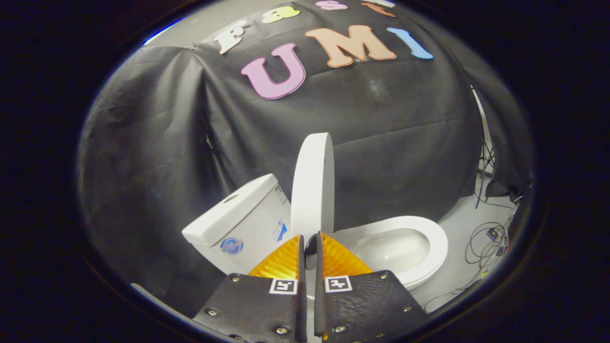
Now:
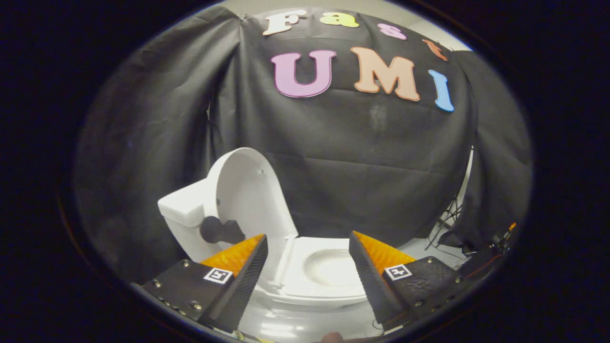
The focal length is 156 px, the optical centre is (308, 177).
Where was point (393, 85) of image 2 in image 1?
[364, 51]
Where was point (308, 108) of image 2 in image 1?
[297, 102]
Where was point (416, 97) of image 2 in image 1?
[392, 55]
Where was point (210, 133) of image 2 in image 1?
[218, 159]
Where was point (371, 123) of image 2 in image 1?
[363, 93]
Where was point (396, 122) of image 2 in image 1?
[386, 84]
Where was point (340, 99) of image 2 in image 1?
[322, 82]
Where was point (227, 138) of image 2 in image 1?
[234, 158]
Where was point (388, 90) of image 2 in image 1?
[362, 57]
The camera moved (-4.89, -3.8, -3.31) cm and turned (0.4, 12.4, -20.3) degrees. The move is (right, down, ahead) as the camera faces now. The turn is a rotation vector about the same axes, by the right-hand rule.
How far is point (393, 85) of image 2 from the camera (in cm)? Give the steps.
In image 1: (364, 51)
Lens distortion: too large to triangulate
Estimated depth ~ 55.5 cm
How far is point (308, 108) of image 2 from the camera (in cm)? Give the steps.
In image 1: (297, 102)
Lens distortion: too large to triangulate
Estimated depth ~ 66.8 cm
